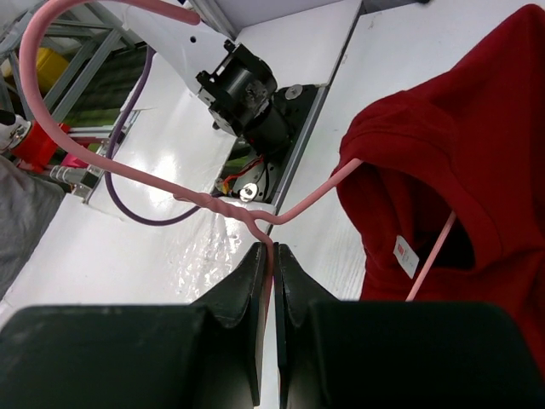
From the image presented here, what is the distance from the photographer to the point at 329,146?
0.438 meters

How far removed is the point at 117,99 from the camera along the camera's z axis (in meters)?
3.112

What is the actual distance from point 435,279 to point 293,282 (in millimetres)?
228

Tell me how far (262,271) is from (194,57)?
31.3 cm

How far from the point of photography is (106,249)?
23.46 inches

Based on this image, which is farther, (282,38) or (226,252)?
(282,38)

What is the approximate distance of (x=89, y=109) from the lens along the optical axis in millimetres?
3347

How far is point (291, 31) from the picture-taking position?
23.78 inches

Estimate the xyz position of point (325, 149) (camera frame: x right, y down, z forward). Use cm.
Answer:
(7.3, -7.0, 43.8)

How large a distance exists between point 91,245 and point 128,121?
0.331m

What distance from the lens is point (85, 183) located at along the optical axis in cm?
73.4

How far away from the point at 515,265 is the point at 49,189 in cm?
117.6

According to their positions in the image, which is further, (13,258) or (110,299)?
(13,258)

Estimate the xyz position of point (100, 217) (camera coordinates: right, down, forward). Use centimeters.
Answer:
(-33.6, 2.9, 66.2)

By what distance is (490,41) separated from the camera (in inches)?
7.58

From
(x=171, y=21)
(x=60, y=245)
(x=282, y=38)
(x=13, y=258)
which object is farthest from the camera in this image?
(x=13, y=258)

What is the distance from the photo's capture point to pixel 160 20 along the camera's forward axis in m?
0.336

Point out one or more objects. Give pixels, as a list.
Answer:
- hanger [128, 175]
- white label [407, 256]
- t-shirt [477, 153]
